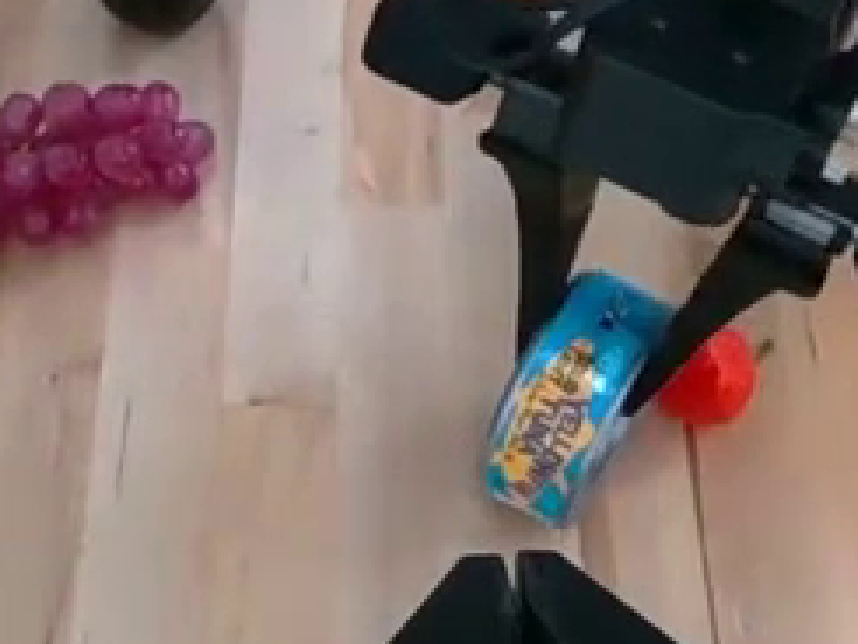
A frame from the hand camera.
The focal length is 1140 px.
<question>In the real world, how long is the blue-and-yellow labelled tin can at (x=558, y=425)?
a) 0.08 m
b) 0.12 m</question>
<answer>a</answer>
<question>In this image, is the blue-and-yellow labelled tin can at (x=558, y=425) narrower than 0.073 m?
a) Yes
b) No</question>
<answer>a</answer>
